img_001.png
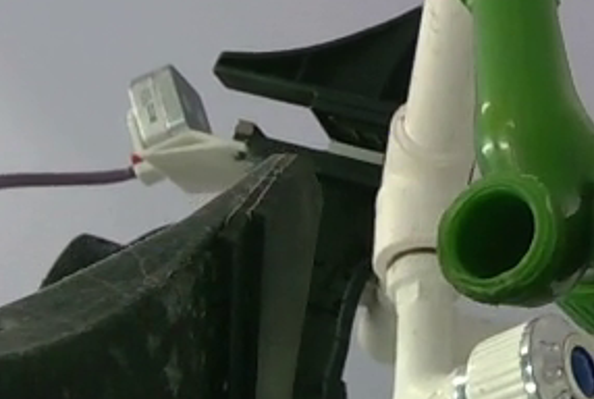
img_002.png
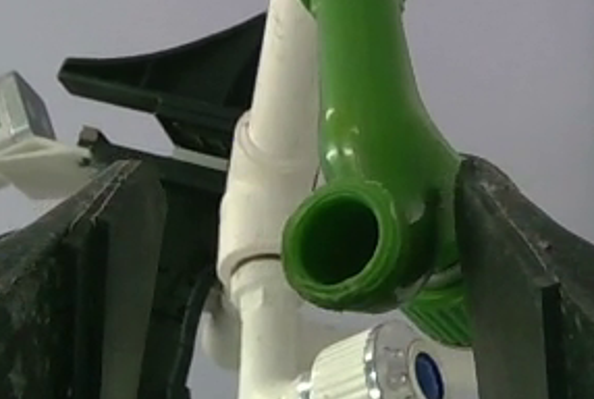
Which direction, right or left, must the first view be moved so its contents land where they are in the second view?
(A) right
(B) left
B
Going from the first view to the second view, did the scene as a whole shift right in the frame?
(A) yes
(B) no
B
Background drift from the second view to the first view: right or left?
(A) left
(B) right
B
